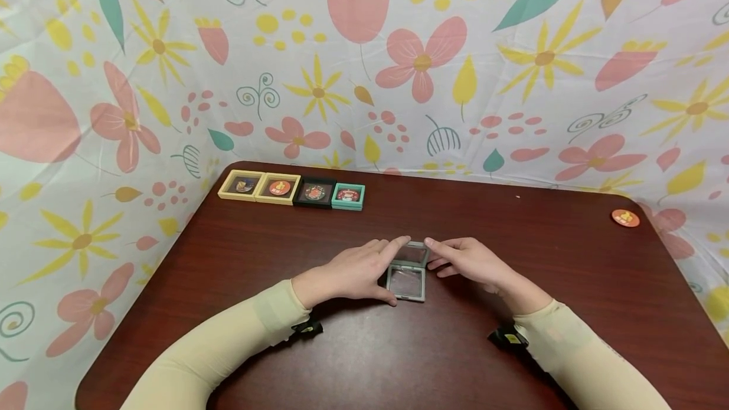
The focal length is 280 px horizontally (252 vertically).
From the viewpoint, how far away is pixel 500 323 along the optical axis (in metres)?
0.49

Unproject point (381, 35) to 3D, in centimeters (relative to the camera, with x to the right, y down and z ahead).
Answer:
(2.5, -28.5, 42.7)

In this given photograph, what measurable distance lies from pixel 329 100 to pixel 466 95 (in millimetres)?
251

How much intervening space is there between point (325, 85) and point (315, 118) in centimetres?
9.0

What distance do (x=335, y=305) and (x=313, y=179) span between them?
0.35m

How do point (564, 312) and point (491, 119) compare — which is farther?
point (491, 119)

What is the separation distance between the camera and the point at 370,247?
19.73 inches

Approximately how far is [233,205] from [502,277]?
1.883ft

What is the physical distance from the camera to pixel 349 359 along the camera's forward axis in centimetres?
44.6

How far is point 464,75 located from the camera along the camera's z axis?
477mm

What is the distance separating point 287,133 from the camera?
0.64 m

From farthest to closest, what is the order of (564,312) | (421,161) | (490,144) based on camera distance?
(421,161) > (490,144) > (564,312)

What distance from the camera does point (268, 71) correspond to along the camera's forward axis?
0.52m

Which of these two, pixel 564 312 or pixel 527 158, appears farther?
pixel 527 158

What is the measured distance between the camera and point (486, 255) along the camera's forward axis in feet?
1.48

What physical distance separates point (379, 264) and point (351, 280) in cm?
5.7

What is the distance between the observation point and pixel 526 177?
67.0cm

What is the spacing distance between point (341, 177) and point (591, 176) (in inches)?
22.43

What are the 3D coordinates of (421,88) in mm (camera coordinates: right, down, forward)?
(101, -230, 505)

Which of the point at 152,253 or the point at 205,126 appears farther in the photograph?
the point at 205,126

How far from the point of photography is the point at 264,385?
424mm

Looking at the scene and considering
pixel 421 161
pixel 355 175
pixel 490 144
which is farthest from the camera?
pixel 355 175

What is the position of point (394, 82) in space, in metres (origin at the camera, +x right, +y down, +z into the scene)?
(0.053, -0.238, 0.497)
